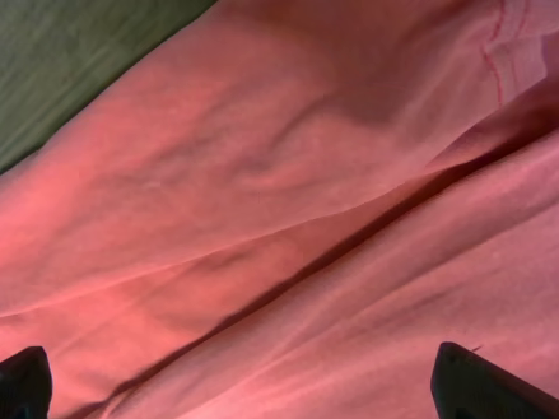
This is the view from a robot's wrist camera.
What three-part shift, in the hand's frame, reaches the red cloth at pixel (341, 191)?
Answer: right: 4.3 cm, up: 1.3 cm and forward: 9.1 cm
